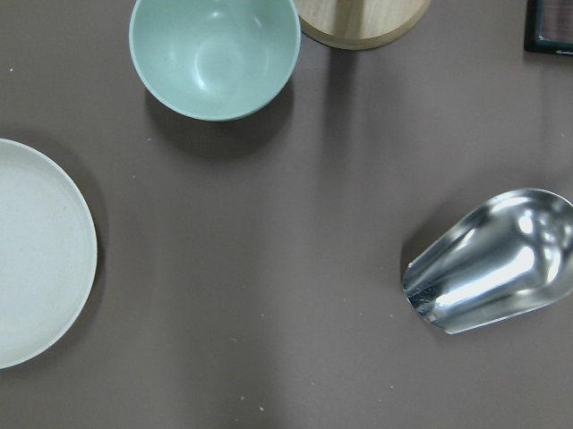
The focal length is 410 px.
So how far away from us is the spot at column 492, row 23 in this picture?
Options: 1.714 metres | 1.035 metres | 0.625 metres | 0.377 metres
0.377 metres
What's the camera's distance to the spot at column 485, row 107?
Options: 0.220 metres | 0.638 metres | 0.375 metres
0.375 metres
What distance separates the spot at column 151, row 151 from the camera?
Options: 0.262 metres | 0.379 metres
0.379 metres
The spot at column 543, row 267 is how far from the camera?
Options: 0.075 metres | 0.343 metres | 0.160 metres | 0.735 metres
0.343 metres
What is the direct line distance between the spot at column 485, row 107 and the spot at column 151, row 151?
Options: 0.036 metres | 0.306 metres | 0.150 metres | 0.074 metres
0.306 metres
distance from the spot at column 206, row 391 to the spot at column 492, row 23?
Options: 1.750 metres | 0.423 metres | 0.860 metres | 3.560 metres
0.423 metres
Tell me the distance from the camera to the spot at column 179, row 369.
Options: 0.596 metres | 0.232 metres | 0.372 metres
0.372 metres
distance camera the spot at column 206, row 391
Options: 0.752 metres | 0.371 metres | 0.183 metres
0.371 metres
